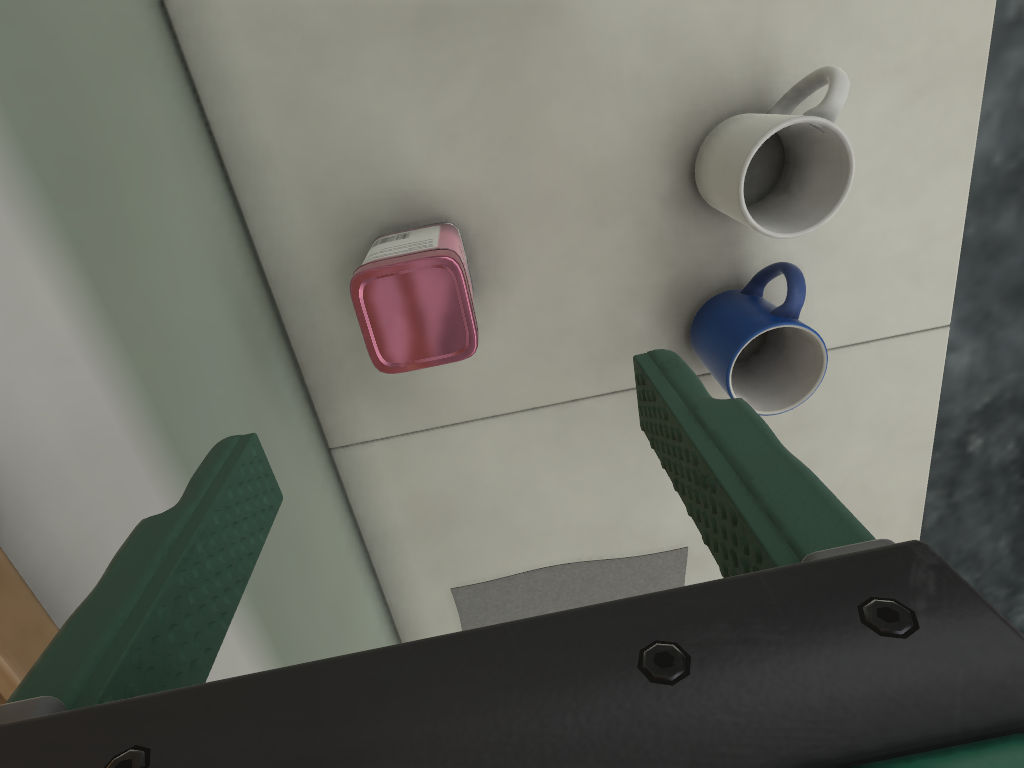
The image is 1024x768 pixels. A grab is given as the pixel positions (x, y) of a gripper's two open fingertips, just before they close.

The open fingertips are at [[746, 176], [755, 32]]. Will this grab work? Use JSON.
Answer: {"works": false, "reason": "slips"}

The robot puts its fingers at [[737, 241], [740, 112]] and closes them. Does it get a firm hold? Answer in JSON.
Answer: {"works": true}

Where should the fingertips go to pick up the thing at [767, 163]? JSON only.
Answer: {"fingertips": [[717, 219], [761, 105]]}

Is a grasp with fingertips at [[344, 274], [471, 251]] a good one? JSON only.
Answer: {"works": true}

